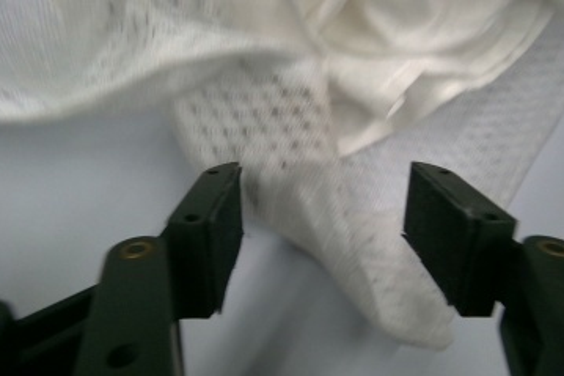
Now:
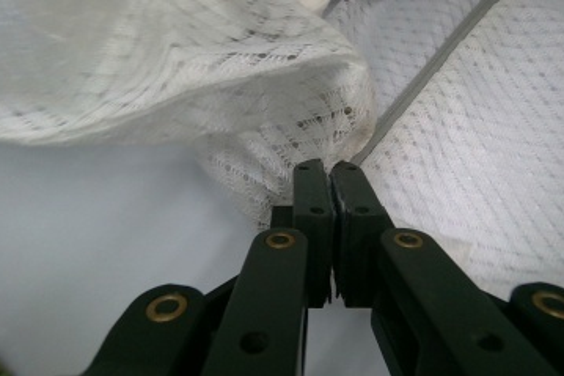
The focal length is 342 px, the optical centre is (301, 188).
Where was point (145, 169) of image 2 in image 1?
[117, 145]
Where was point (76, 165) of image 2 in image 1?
[51, 145]
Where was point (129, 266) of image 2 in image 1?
[109, 230]
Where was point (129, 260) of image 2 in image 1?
[109, 225]
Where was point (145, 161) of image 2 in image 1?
[116, 138]
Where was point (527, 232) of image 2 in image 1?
hidden
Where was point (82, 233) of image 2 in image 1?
[62, 204]
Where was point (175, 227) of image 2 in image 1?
[148, 194]
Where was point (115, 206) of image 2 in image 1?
[92, 179]
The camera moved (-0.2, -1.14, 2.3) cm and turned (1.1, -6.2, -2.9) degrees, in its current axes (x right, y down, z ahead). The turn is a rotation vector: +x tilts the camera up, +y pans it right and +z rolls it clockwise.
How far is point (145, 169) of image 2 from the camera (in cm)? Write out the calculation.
Match in image 1: (117, 145)
Lens distortion: small
With the camera's turn undone = (117, 145) rotated by (-1.1, 6.2, 2.9) degrees = (165, 146)
Disparity in y = 146 − 169 = -23 px
Pixels from centre = 146 − 188 = -42 px
Depth = (focal length × move down − pixels from centre × move ahead) ÷ disparity = (342 × (-1.14) − (-42) × 2.3) ÷ (-23) = (-389.88 − (-96.6)) ÷ (-23) = -293.28 ÷ (-23) = 12.8 cm
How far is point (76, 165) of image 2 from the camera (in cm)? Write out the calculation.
Match in image 1: (51, 145)
Lens distortion: small
With the camera's turn undone = (51, 145) rotated by (-1.1, 6.2, 2.9) degrees = (106, 144)
Disparity in x = 106 − 76 = 30 px
Pixels from centre = 106 − 301 = -195 px
Depth = (focal length × move right − pixels from centre × move ahead) ÷ disparity = (342 × (-0.2) − (-195) × 2.3) ÷ 30 = (-68.4 − (-448.5)) ÷ 30 = 380.1 ÷ 30 = 12.7 cm
